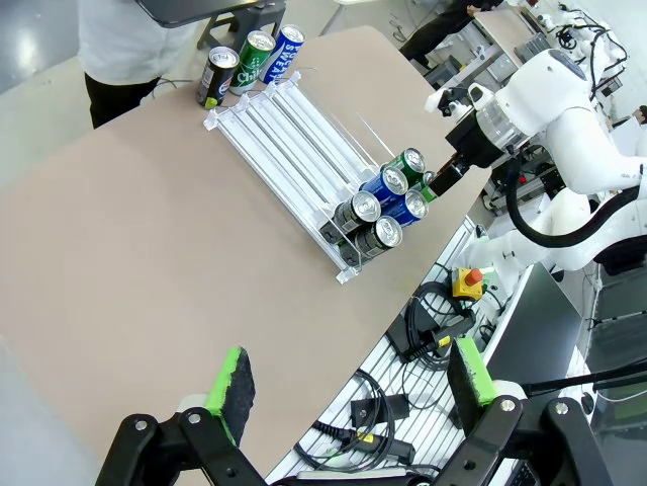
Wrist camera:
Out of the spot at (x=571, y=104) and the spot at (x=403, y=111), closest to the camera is the spot at (x=571, y=104).
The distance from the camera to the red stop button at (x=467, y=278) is 92.3 centimetres.
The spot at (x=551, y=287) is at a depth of 111.7 centimetres.
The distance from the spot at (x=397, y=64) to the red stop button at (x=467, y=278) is 64.5 centimetres.
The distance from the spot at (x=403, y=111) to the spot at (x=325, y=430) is 78.5 centimetres.
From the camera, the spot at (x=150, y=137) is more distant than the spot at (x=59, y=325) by 14.6 centimetres.
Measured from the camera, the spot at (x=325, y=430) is 67.7 centimetres away.
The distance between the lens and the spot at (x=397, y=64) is 97.2 centimetres.
